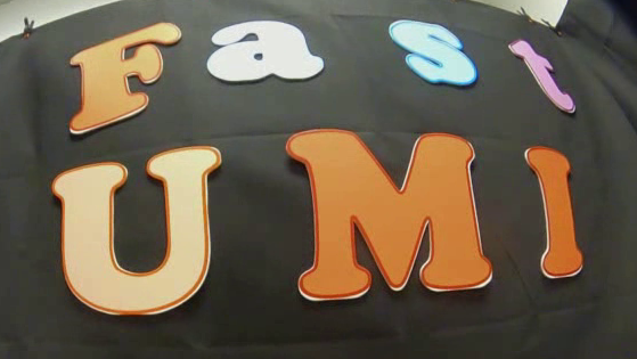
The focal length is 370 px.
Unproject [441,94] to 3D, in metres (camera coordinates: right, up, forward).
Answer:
(0.278, 0.219, 0.747)

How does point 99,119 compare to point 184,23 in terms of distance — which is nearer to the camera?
point 99,119

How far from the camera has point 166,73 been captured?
72.1 centimetres

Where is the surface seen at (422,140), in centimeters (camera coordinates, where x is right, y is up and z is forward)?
(19.8, 9.0, 67.1)

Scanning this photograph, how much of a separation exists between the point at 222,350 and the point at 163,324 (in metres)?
0.112

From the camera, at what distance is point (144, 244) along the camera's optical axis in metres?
0.554

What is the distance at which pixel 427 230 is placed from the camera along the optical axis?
0.592 meters

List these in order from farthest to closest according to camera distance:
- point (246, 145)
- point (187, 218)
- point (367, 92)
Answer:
point (367, 92) → point (246, 145) → point (187, 218)

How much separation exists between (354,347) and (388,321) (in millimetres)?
69

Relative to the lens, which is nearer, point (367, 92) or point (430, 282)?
point (430, 282)

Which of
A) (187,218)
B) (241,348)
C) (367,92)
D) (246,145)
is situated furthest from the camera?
(367,92)

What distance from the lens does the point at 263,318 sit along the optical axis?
1.735 feet

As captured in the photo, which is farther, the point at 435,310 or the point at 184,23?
the point at 184,23

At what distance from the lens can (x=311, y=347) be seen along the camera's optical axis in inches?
20.46

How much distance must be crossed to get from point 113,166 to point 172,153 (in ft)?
0.386

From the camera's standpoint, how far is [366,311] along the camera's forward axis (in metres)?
0.535

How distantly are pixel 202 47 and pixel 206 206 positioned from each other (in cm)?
45.5

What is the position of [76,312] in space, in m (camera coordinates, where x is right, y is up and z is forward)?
(-0.405, -0.249, 0.478)

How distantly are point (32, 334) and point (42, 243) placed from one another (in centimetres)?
19.9

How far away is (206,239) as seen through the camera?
1.852 feet

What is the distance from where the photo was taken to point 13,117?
601 mm

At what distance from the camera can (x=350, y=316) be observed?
537 millimetres

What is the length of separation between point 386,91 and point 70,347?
83.2 centimetres
